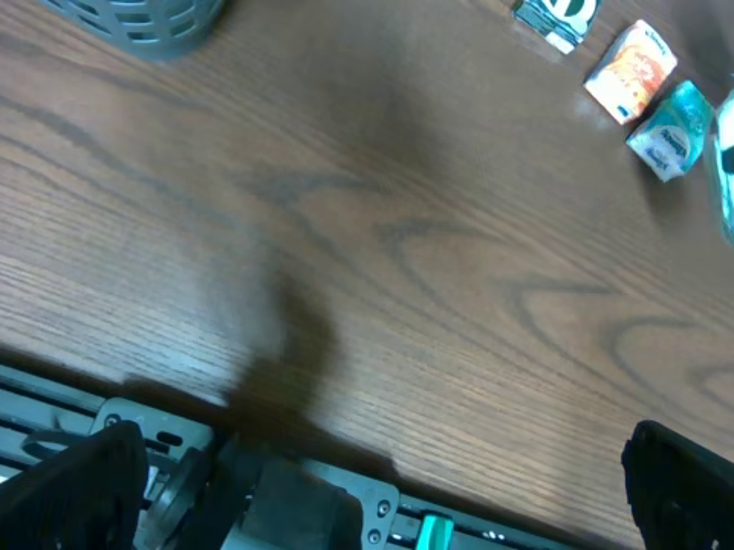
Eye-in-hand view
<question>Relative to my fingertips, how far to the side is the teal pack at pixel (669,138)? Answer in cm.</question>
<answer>right 24.8</answer>
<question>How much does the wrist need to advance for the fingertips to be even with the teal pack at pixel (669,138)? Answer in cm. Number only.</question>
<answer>36.2</answer>
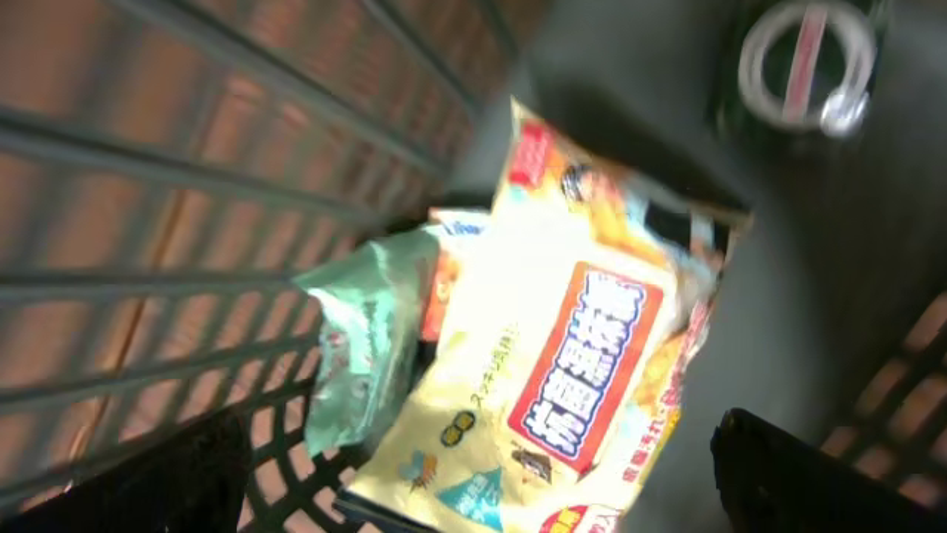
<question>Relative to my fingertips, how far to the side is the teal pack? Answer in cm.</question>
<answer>left 4.7</answer>
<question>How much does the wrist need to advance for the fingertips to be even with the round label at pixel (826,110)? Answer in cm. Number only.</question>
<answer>15.1</answer>
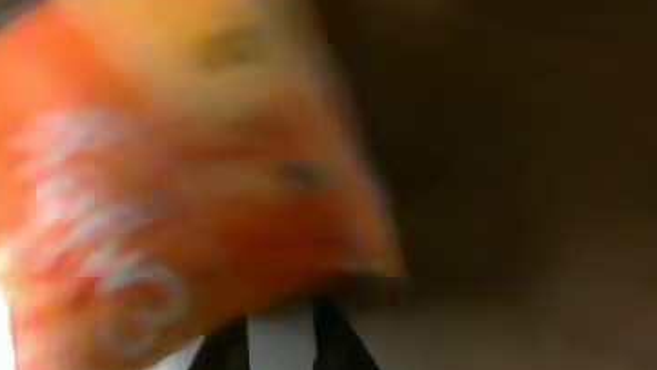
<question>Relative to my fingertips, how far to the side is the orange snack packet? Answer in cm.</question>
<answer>left 2.3</answer>
